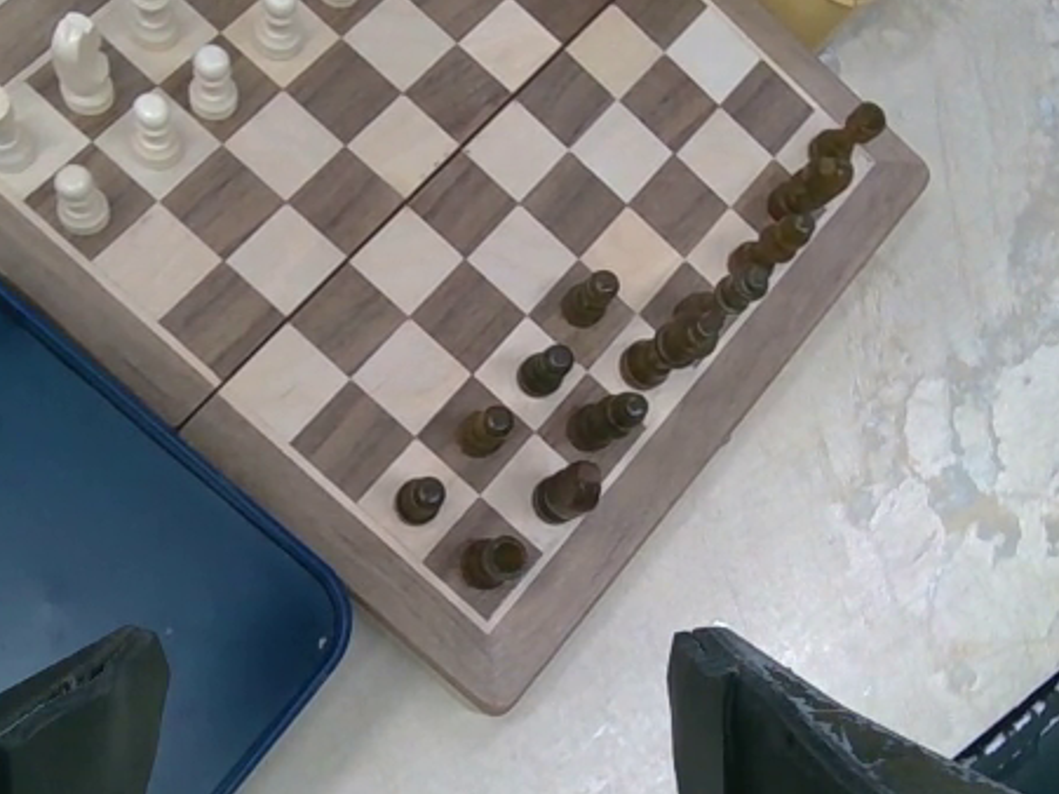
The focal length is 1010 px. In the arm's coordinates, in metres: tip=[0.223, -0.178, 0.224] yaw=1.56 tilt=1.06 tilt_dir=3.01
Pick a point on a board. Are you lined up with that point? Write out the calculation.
Board: at (325, 318)
Where the gripper would land if lowered vertically: (337, 677)
Offset right in the image ≈ -0.006 m
Offset up in the image ≈ 0.120 m
Image right, in the arm's axes = (cos(yaw), sin(yaw)) = (cos(1.56), sin(1.56)) = (0.011, 1.000)
Image up, in the arm's axes = (-sin(yaw), cos(yaw)) = (-1.000, 0.011)
Move = offset right × image right + offset up × image up = -0.006 × (0.011, 1.000) + 0.120 × (-1.000, 0.011) = (-0.120, -0.005) m
New position = tip + move = (0.223, -0.178) + (-0.120, -0.005) = (0.103, -0.183) m
Distance to move = √((-0.120)² + (-0.005)²) = 0.120 m
Lined up (within 0.02 m)? 0.120 ≥ 0.02, so no
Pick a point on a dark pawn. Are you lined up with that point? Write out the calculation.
Dark pawn: at (567, 492)
Where the gripper would land if lowered vertically: (337, 677)
Offset right in the image ≈ 0.073 m
Offset up in the image ≈ 0.061 m
Image right, in the arm's axes = (cos(yaw), sin(yaw)) = (cos(1.56), sin(1.56)) = (0.011, 1.000)
Image up, in the arm's axes = (-sin(yaw), cos(yaw)) = (-1.000, 0.011)
Move = offset right × image right + offset up × image up = 0.073 × (0.011, 1.000) + 0.061 × (-1.000, 0.011) = (-0.060, 0.074) m
New position = tip + move = (0.223, -0.178) + (-0.060, 0.074) = (0.163, -0.104) m
Distance to move = √((-0.060)² + 0.074²) = 0.095 m
Lined up (within 0.02 m)? 0.095 ≥ 0.02, so no
